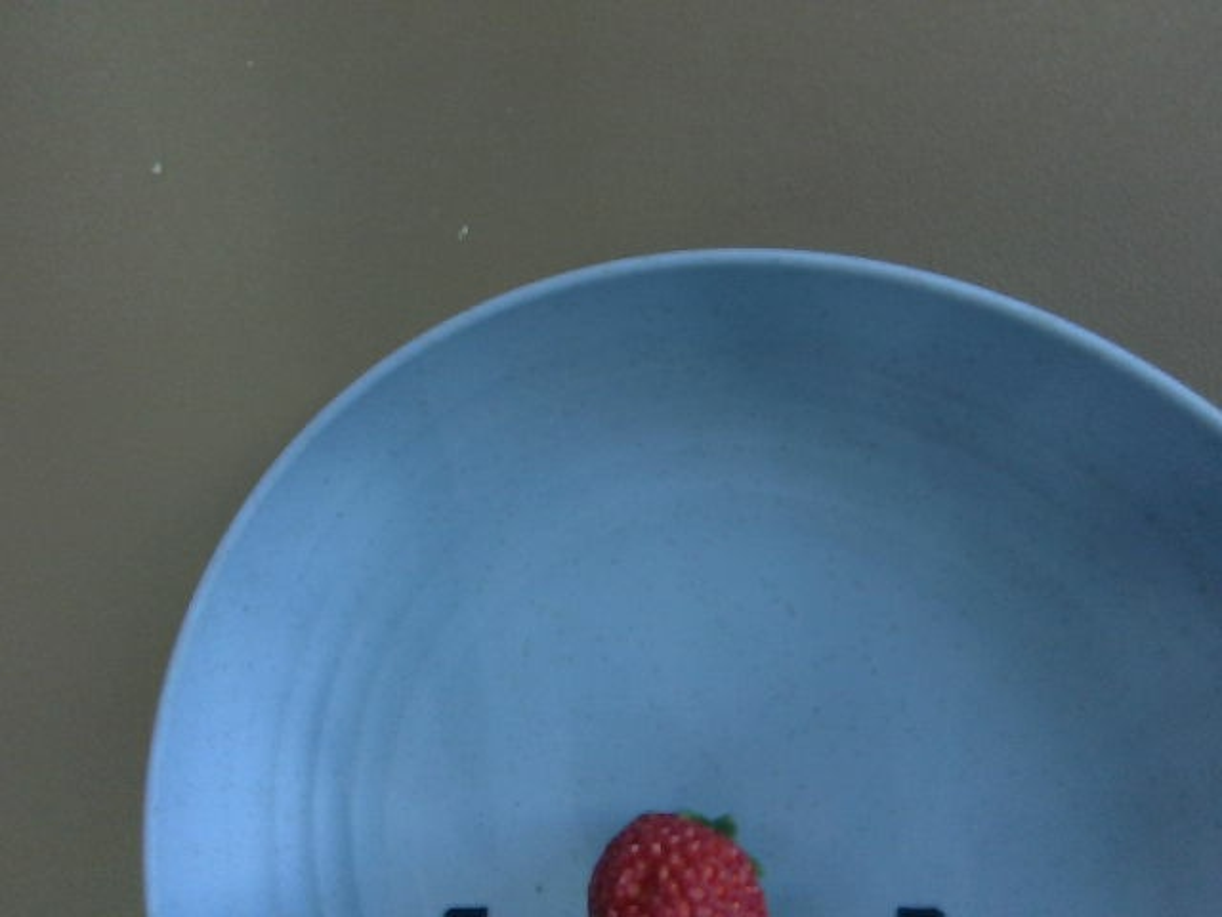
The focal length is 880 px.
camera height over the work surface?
approx. 6.6in
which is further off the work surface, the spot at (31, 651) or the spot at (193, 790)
the spot at (193, 790)
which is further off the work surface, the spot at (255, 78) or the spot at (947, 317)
the spot at (947, 317)
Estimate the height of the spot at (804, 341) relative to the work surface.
approx. 0.6in
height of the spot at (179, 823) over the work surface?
approx. 1.1in
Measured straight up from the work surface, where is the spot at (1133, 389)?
approx. 0.9in
